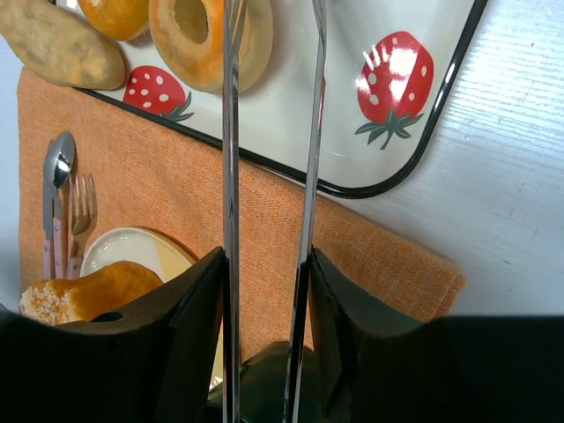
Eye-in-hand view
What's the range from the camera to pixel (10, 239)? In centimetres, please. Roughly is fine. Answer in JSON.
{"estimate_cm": 47}
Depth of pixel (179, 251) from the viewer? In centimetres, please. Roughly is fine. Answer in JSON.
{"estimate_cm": 29}
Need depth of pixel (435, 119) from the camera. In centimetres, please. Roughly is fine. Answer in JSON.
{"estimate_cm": 18}
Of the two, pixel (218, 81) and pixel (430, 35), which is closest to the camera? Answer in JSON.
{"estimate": "pixel (430, 35)"}
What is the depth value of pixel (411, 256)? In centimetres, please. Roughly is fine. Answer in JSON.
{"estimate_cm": 19}
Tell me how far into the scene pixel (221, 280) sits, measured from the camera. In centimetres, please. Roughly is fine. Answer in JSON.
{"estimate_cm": 13}
